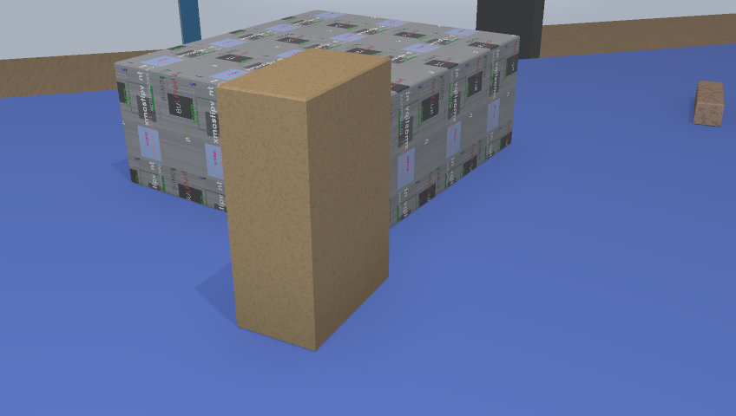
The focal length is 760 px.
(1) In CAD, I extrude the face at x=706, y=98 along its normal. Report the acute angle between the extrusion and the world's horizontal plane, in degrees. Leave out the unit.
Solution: 89
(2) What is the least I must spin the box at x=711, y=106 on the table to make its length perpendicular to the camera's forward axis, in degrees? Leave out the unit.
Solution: 68
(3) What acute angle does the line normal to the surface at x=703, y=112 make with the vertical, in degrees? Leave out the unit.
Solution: 90
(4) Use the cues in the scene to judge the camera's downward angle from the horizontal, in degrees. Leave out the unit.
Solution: 25
